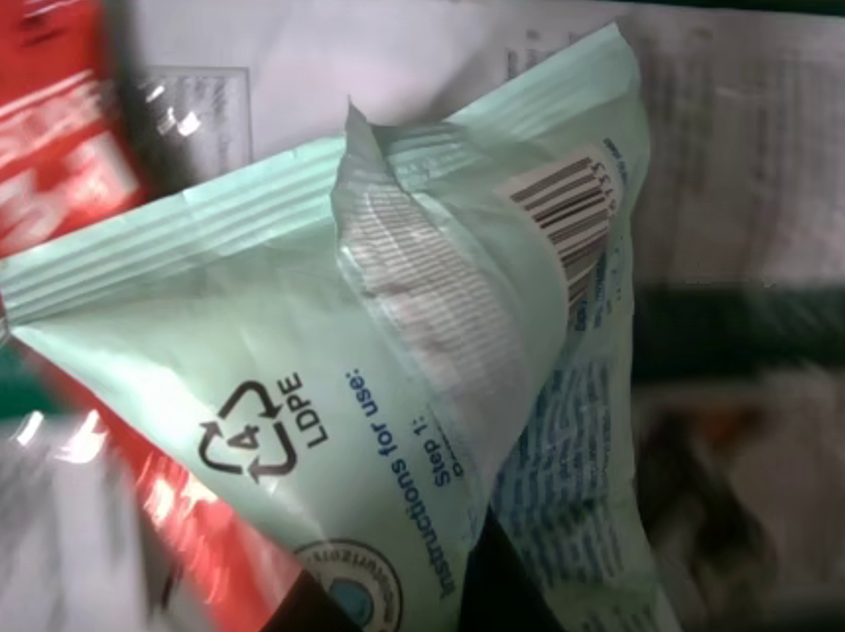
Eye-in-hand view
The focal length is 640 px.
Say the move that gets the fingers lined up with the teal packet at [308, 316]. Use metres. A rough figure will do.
left 0.01, then up 0.03

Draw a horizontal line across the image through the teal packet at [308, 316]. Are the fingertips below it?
yes

